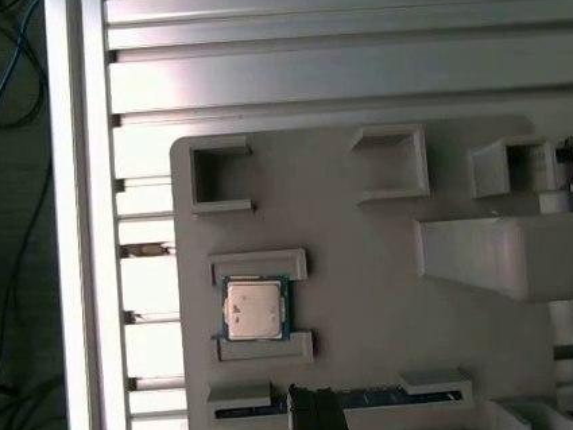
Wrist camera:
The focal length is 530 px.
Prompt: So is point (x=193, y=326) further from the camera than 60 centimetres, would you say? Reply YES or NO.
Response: NO.

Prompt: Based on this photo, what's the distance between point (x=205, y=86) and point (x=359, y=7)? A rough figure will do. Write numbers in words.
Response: Eleven centimetres.

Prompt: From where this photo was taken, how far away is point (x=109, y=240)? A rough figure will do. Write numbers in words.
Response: Thirty-two centimetres.

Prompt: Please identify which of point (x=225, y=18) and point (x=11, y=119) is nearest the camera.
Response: Point (x=225, y=18).

